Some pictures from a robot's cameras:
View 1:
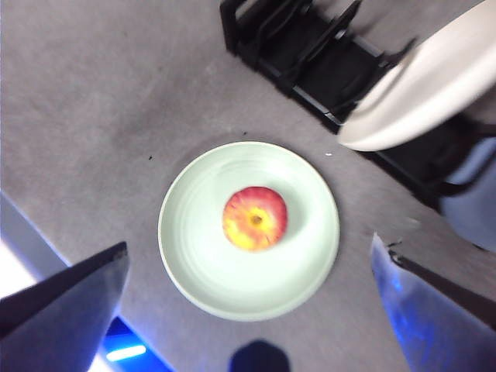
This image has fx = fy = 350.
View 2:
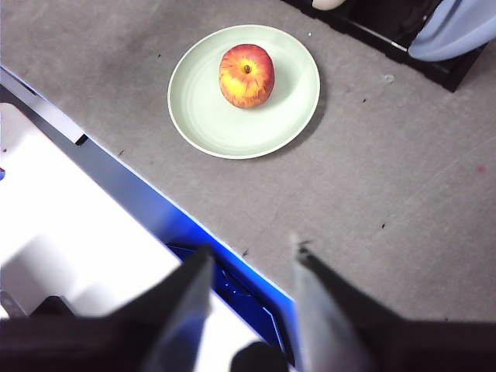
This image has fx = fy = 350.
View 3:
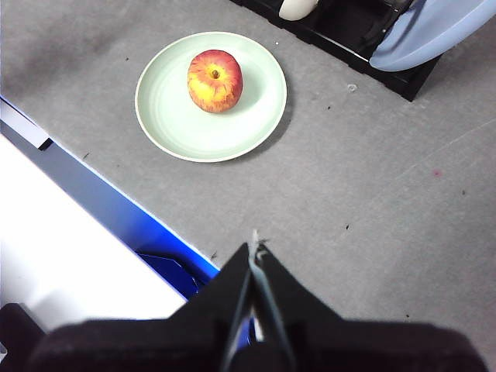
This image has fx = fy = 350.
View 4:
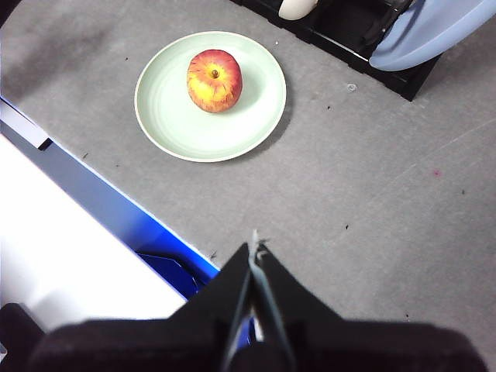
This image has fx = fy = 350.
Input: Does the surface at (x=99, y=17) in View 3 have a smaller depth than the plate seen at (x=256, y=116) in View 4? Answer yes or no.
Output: No.
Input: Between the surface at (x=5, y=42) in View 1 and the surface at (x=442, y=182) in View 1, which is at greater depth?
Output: The surface at (x=5, y=42) in View 1.
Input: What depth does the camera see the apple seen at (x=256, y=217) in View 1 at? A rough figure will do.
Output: 35 cm.
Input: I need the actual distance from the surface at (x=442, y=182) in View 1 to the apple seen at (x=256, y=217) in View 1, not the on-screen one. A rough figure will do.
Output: 22 cm.
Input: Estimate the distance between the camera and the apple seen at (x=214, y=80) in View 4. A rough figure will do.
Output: 42 cm.
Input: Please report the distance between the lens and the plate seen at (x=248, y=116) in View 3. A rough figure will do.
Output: 47 cm.
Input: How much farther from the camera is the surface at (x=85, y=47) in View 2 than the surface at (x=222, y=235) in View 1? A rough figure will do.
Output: 13 cm.
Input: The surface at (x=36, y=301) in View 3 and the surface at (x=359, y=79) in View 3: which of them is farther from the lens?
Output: The surface at (x=359, y=79) in View 3.
